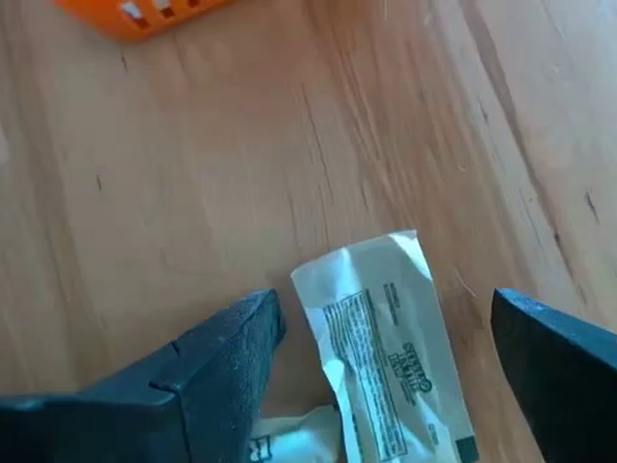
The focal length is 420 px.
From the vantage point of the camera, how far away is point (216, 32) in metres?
0.110

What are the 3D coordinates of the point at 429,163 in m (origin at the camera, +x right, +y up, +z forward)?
(0.031, 0.017, 0.105)

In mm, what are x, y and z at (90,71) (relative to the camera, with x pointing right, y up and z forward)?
(-55, 41, 111)

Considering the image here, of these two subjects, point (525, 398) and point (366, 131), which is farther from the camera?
point (366, 131)

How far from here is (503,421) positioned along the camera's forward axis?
9.9 centimetres

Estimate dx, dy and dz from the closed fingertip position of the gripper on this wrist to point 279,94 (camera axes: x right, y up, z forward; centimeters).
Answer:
(-2.8, 5.4, 0.1)

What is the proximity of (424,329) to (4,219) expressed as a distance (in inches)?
4.20

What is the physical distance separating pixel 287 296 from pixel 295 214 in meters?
0.021

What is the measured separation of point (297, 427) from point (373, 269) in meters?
0.042

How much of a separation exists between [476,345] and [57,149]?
115mm

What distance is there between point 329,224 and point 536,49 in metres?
0.073

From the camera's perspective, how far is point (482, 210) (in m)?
0.104

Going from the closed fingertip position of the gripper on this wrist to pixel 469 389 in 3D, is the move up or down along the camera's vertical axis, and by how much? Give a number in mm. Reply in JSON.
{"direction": "down", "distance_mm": 20}

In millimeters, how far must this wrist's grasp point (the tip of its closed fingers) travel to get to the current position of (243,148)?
55

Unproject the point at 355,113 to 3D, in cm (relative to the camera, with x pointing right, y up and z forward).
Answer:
(1.2, 3.0, 10.7)

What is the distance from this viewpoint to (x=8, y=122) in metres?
0.110

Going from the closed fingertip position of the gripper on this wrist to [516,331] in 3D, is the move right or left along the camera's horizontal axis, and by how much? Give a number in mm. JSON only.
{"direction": "right", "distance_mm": 25}

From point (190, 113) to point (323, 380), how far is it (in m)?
0.074

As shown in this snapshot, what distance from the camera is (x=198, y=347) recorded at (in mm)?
75

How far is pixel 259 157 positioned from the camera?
10.7cm

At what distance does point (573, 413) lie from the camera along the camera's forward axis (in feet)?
0.227

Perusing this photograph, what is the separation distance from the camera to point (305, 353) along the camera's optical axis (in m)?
0.103

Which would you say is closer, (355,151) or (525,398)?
(525,398)

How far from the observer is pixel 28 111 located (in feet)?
0.363
